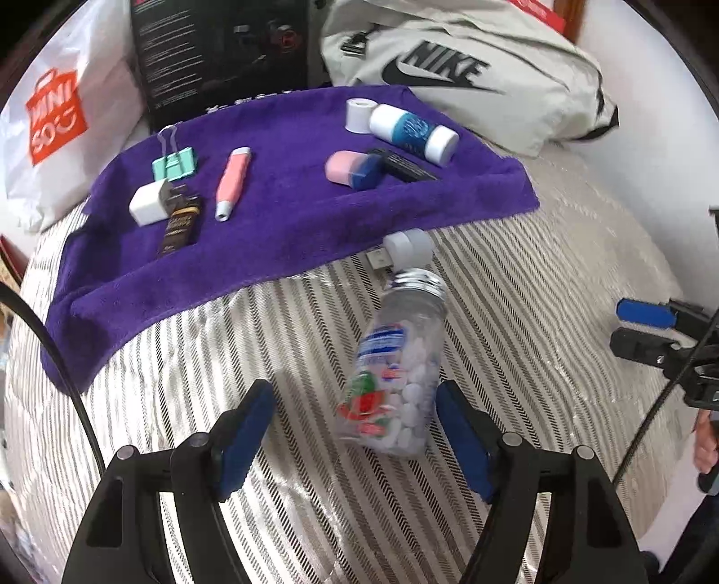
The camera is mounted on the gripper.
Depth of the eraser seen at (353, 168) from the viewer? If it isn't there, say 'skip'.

about 169mm

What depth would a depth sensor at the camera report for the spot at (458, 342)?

about 138mm

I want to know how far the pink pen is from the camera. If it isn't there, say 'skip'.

about 168mm

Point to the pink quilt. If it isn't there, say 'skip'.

skip

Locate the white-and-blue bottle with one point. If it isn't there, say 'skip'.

(411, 133)

